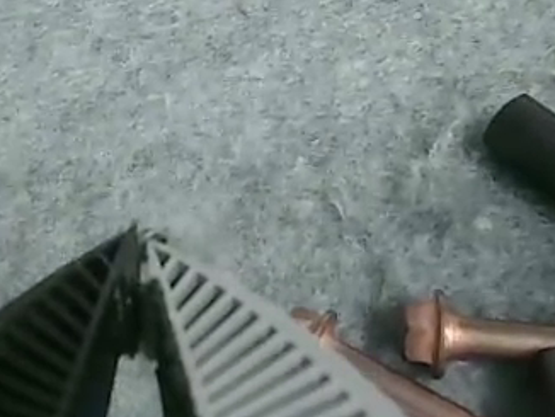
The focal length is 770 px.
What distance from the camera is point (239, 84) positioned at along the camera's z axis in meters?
0.25

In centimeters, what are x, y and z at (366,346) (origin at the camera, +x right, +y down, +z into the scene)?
(2.1, 3.3, 19.4)

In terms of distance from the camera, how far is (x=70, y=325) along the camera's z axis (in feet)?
0.34

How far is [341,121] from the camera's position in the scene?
0.23 meters

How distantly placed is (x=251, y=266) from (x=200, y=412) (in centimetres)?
11.6

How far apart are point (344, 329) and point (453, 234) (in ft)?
0.13

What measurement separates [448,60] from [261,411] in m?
0.17

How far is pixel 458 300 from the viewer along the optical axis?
198 mm

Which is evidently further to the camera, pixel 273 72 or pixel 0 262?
pixel 273 72

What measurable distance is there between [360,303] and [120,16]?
0.14 meters

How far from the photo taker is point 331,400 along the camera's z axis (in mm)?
96

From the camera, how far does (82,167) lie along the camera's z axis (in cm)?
23.6

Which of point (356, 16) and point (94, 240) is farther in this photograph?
point (356, 16)

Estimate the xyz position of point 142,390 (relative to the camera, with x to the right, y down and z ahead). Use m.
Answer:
(-0.034, 0.045, 0.195)

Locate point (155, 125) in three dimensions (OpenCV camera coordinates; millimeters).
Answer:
(-39, -26, 242)

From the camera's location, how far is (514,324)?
0.606ft

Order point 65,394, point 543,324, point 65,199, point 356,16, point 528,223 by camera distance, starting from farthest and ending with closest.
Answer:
point 356,16 > point 65,199 > point 528,223 > point 543,324 > point 65,394

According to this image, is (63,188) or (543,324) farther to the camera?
(63,188)

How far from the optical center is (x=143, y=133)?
0.24 m

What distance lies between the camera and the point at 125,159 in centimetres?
23.6

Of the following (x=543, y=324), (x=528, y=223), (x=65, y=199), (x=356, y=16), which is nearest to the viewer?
(x=543, y=324)

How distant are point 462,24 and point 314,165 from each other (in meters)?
0.07

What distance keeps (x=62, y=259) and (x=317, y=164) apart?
79 mm
